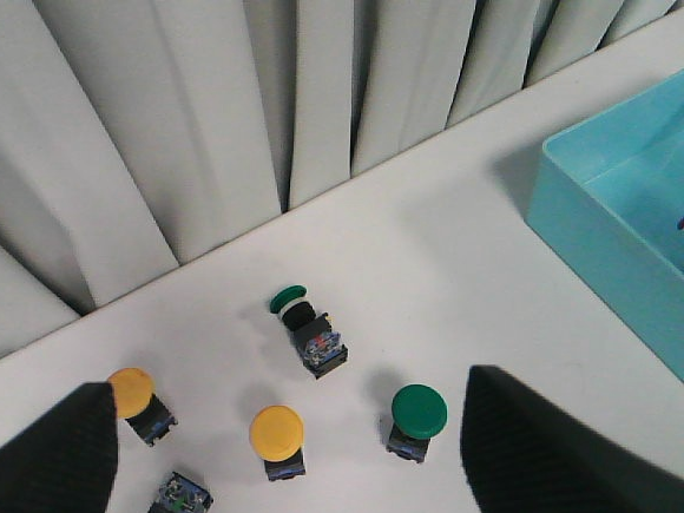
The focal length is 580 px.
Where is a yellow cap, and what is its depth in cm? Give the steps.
Location: (132, 383)
Edges: (127, 368), (139, 413)
Size in pixels = √((139 − 127)² + (413 − 368)²) = 47 px
Real size ≈ 3.5 cm
Distance from the camera = focal length × real size ÷ size in pixels = 580 × 3.5 ÷ 47 = 43.2 cm
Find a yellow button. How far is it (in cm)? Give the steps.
Location: (276, 431)
Edges: (277, 406), (277, 461)
Size in pixels = 461 − 406 = 55 px
Real size ≈ 3.7 cm
Distance from the camera = focal length × real size ÷ size in pixels = 580 × 3.7 ÷ 55 = 39.0 cm
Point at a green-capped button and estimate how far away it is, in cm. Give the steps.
Location: (420, 413)
Edges: (392, 412), (446, 412)
Size in pixels = 446 − 392 = 54 px
Real size ≈ 3.8 cm
Distance from the camera = focal length × real size ÷ size in pixels = 580 × 3.8 ÷ 54 = 40.8 cm
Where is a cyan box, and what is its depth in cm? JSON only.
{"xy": [619, 229], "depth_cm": 44.8}
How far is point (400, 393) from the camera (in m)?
0.418
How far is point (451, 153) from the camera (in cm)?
63.1
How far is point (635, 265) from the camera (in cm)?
45.4
